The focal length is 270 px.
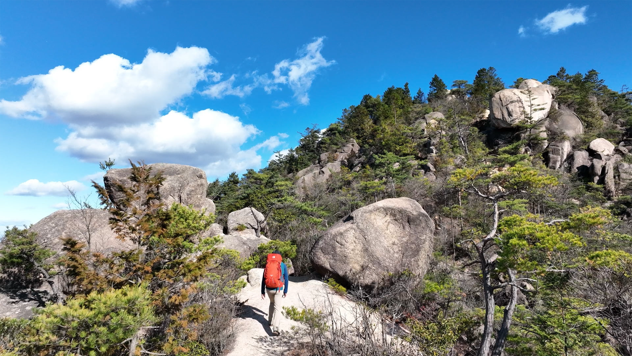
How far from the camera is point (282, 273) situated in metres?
6.41

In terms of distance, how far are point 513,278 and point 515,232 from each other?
6.39ft

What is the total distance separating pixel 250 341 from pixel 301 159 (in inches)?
1251

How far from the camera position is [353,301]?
8766mm

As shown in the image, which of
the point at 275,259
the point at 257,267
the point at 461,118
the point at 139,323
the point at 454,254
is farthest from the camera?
the point at 461,118

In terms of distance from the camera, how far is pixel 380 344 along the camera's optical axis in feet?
14.6

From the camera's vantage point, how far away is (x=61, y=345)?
3.17 meters

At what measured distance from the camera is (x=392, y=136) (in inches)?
1061

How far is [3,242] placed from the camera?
359 inches

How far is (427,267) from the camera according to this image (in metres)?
10.2

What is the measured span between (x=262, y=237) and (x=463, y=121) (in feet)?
76.8

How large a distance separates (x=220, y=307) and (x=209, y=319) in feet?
1.02

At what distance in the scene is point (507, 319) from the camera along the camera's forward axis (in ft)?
22.2

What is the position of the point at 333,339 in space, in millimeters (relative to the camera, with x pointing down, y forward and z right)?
(2622, 4316, 277)

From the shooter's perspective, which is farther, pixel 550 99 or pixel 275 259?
pixel 550 99

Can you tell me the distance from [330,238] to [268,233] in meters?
9.92

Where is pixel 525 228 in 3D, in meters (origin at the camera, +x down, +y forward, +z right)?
(1.06, 5.55, 4.37)

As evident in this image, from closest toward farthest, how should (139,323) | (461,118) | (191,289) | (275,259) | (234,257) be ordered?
(139,323) → (191,289) → (275,259) → (234,257) → (461,118)

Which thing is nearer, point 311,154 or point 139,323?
point 139,323

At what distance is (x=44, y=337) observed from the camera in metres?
3.02

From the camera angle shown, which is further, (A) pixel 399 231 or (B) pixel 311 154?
(B) pixel 311 154

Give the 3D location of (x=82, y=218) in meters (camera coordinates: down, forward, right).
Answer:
(1.60, 10.45, -9.16)

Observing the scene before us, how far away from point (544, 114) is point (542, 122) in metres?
1.31
